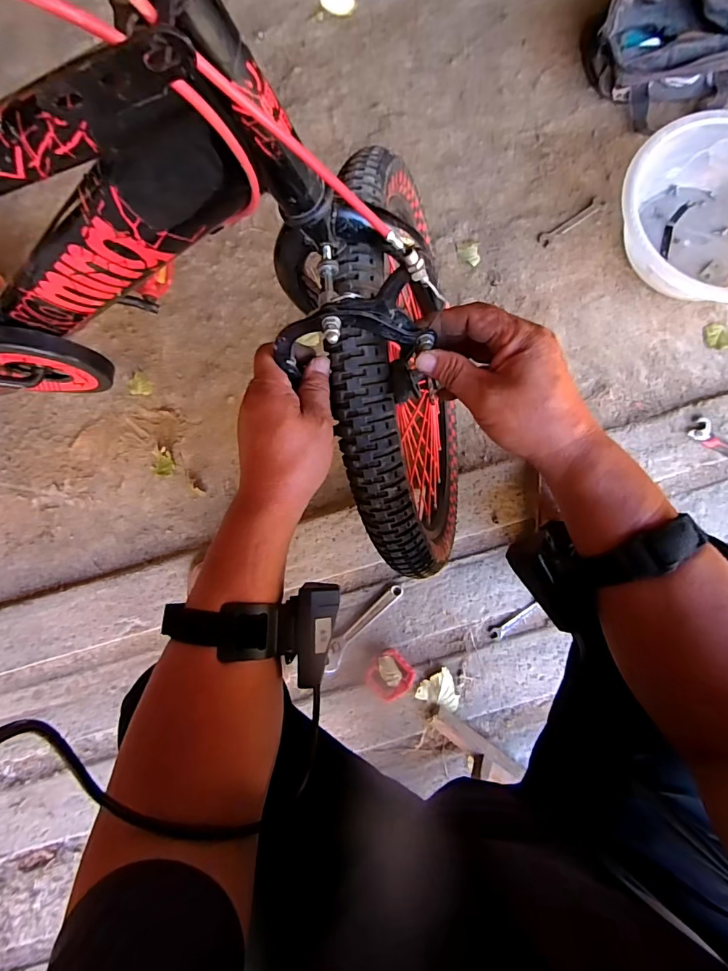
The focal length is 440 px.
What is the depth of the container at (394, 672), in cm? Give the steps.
Edge pixels: (374, 659), (406, 694)
Actual size across the view: about 8.1 cm
Apparent size = sqrt((406 - 374)^2 + (694 - 659)^2) = 47 px
Depth = focal length * actual size / apparent size = 440 * 8.1 / 47 = 75.8 cm
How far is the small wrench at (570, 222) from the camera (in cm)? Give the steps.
Edge pixels: (538, 242), (602, 201)
Actual size across the view: about 14.8 cm
Apparent size = sqrt((602 - 538)^2 + (242 - 201)^2) = 76 px
Depth = focal length * actual size / apparent size = 440 * 14.8 / 76 = 85.7 cm
